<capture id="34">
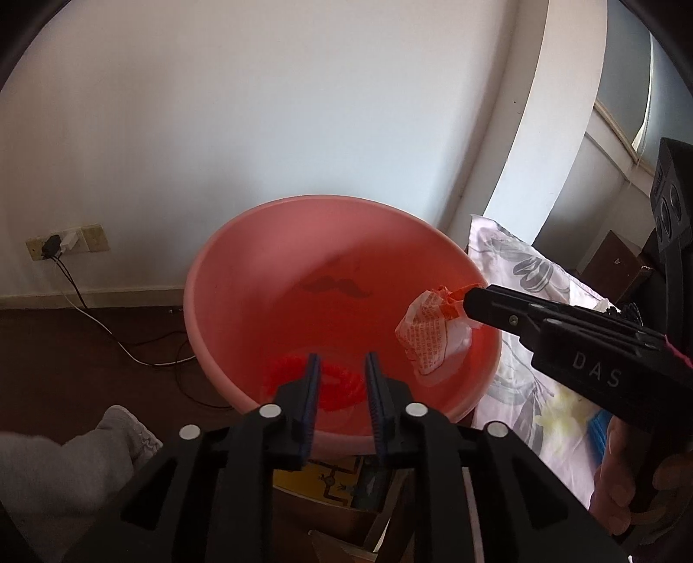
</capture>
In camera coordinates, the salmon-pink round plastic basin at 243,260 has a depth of 22.0cm.
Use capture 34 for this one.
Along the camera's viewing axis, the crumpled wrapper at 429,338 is 14.9cm out.
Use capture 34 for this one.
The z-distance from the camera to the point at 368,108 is 45.8cm.
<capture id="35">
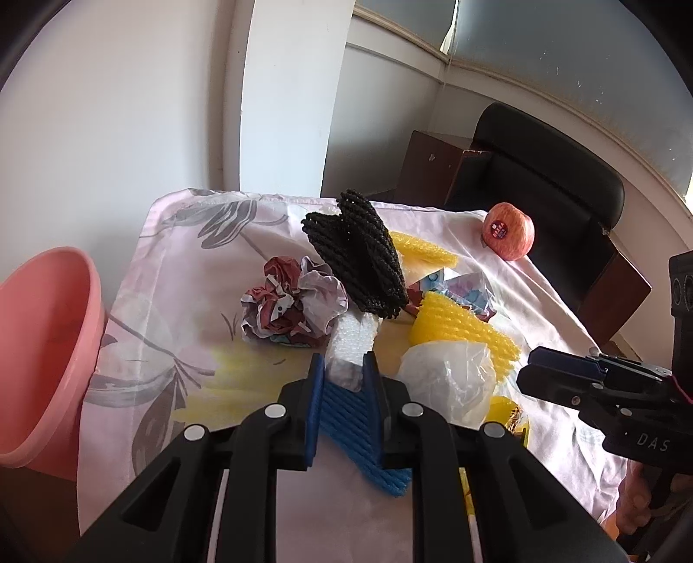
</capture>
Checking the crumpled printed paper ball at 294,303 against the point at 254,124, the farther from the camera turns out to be the point at 254,124.
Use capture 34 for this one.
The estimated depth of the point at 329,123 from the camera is 47.1cm.
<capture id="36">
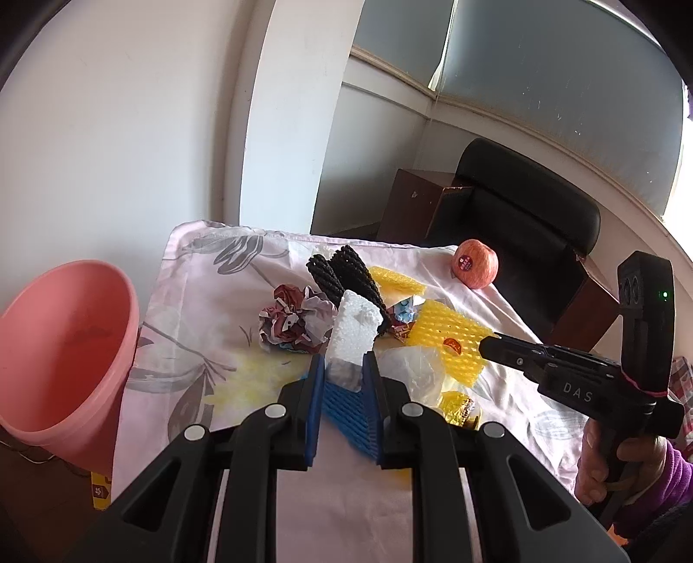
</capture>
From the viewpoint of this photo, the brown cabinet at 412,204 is 85.0cm away.
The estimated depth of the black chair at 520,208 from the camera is 99.6cm.
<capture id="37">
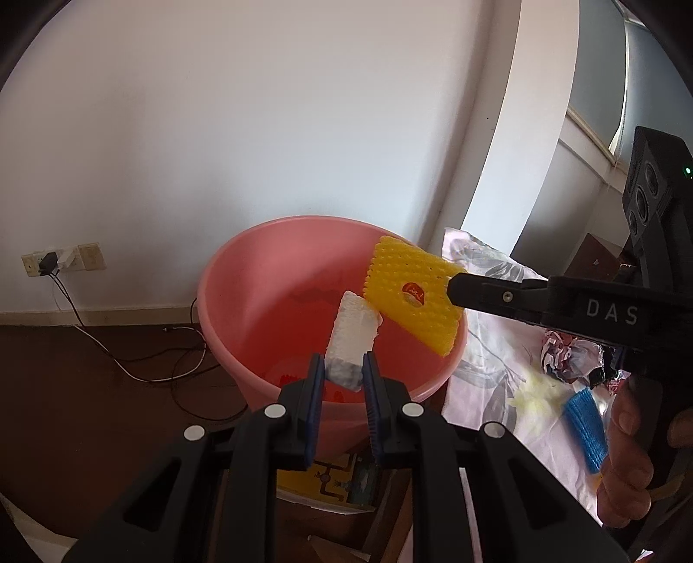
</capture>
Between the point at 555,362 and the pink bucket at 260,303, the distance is 33.6cm.
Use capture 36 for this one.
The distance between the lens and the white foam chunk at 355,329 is 15.7cm.
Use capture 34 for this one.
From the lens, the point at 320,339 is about 35.1cm away.
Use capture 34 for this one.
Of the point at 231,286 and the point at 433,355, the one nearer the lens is the point at 433,355.
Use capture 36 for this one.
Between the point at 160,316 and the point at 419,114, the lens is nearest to the point at 160,316.
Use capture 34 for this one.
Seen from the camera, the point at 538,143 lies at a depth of 43.1cm.
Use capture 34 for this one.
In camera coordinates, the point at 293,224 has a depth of 24.8cm.
